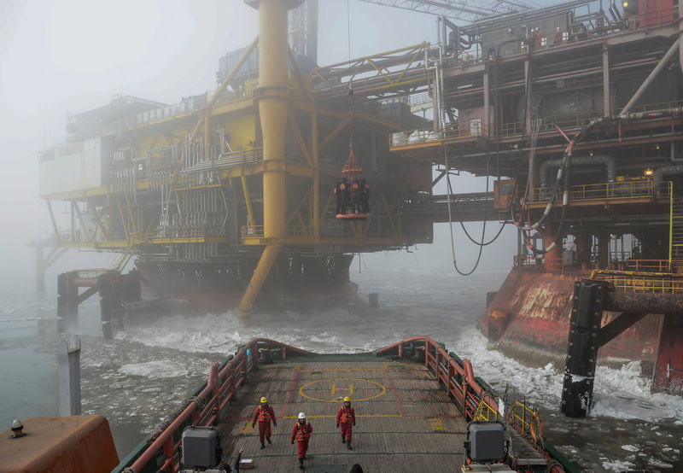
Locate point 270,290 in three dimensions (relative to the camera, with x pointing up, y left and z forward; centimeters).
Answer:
(-532, 699, 4794)

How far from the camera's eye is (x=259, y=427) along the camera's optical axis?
1114 cm

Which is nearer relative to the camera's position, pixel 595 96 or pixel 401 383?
pixel 401 383

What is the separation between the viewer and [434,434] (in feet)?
38.3

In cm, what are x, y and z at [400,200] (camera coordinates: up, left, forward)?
(369, -603, 4966)

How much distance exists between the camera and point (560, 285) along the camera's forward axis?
27328 mm

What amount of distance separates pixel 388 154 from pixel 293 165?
50.2 feet

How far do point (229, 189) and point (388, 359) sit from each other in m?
25.3

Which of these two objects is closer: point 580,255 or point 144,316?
point 580,255

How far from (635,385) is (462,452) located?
14.5 metres

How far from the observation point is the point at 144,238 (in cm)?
4534

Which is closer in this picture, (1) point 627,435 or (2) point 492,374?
(1) point 627,435

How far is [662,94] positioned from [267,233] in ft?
88.6

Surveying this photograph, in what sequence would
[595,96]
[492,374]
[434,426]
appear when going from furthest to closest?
1. [595,96]
2. [492,374]
3. [434,426]

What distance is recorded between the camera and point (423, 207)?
4838 centimetres

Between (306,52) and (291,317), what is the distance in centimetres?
3043

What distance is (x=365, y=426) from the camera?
12.3m

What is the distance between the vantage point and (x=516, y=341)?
91.1 ft

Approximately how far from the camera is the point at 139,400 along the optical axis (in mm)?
22906

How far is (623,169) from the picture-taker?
101 ft

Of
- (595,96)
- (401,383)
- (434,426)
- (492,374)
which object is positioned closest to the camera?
(434,426)

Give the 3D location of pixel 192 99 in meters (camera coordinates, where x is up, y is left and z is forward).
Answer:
(12.24, 13.30, 43.66)

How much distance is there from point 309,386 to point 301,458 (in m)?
5.28
